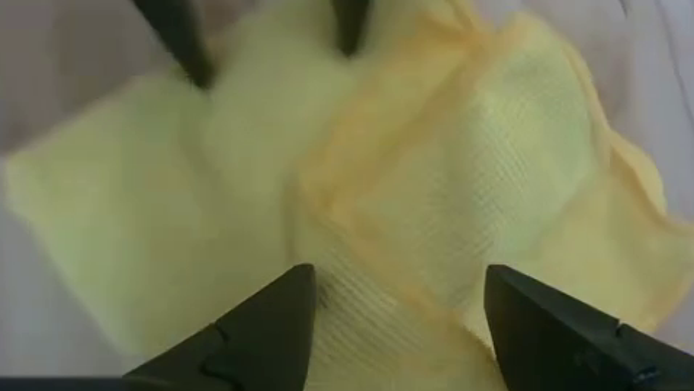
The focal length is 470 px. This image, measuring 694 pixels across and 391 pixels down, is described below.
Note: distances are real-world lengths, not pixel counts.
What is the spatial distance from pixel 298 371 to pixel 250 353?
0.025 metres

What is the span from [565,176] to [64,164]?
0.453 ft

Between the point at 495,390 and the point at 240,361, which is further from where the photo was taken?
the point at 495,390

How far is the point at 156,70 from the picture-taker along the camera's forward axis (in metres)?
0.142

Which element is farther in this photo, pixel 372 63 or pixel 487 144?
pixel 372 63

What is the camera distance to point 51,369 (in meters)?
0.117

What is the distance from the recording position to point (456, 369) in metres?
0.116

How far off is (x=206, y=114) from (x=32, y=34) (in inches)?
2.26

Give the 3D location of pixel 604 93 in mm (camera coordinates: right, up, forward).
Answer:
(95, 37, 170)

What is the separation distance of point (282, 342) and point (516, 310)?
0.143 ft

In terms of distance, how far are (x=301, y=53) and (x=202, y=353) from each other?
10.3 cm

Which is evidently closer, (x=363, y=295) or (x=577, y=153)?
(x=363, y=295)

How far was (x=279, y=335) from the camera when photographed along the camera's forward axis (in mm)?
74

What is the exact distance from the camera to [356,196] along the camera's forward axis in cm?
12.5

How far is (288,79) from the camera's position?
5.52 inches

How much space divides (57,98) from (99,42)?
2.1cm

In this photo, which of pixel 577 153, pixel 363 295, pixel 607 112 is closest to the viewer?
pixel 363 295

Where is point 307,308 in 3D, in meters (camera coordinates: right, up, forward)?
(-0.008, -0.022, 0.092)

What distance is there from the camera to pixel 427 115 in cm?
13.2

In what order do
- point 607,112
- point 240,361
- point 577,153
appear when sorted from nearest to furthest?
point 240,361
point 577,153
point 607,112

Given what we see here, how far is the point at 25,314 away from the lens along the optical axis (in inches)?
4.69

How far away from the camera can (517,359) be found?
0.285ft

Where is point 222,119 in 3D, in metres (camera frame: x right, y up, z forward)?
(-0.035, 0.021, 0.134)
